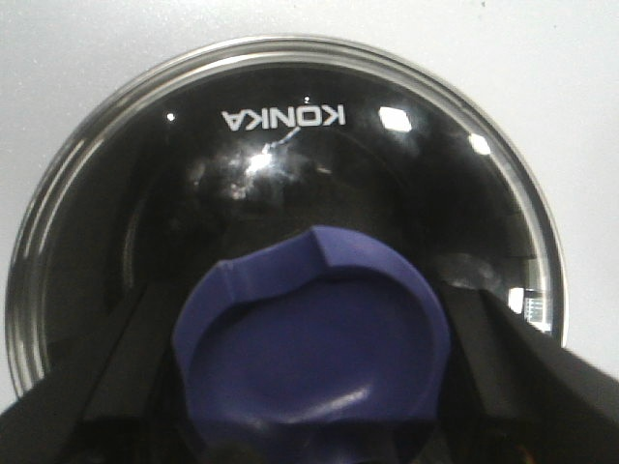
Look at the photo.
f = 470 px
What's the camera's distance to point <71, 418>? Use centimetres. 7.0cm.
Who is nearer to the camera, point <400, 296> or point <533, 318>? Point <400, 296>.
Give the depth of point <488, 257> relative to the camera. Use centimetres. 15.3cm.
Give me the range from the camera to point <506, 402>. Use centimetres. 7.8cm.
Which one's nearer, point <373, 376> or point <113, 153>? Point <373, 376>.
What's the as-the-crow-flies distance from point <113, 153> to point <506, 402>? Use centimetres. 12.3cm.
